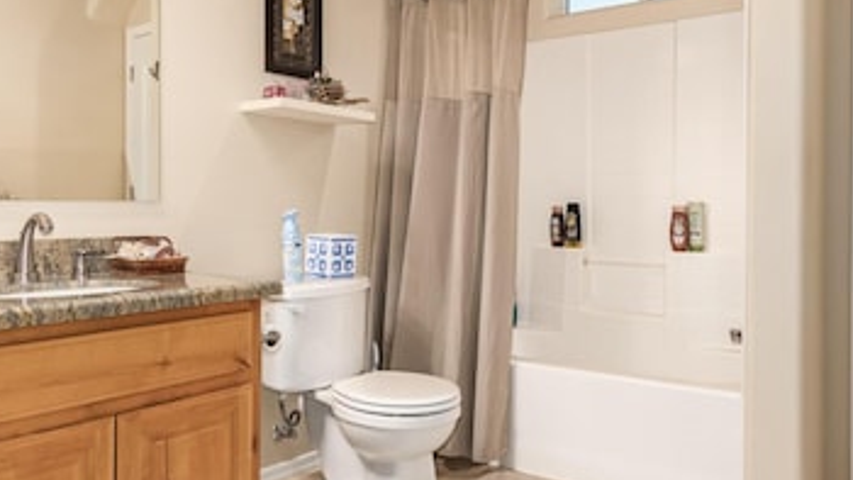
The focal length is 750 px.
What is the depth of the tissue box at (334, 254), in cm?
269.1
